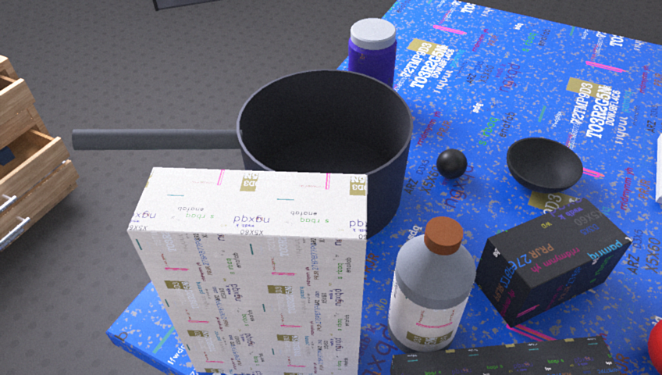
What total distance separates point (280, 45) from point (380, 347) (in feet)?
5.566

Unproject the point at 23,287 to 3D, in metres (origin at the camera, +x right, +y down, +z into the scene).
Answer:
(-0.769, 0.251, 1.267)

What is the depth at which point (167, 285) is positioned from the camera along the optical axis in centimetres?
37.8

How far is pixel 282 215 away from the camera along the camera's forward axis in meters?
0.338

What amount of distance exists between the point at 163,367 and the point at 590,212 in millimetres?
465

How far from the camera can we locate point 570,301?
54.3 cm

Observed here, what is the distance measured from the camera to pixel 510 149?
2.172 feet

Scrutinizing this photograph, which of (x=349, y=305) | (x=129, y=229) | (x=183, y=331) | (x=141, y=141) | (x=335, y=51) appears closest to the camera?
(x=129, y=229)

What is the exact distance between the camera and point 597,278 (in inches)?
21.10

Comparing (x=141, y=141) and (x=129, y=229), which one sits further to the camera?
(x=141, y=141)

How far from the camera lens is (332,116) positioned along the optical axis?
692 mm

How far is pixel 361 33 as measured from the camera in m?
0.684

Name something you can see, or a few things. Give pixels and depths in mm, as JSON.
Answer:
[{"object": "ball", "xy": [451, 163], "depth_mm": 640}, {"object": "bottle", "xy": [430, 288], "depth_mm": 418}]

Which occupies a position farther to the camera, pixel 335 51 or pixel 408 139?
pixel 335 51

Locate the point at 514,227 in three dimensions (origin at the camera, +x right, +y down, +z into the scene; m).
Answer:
(0.187, 0.041, 0.514)

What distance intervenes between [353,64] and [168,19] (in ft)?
5.669

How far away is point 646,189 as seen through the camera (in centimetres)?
65.2

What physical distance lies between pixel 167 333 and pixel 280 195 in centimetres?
26.2
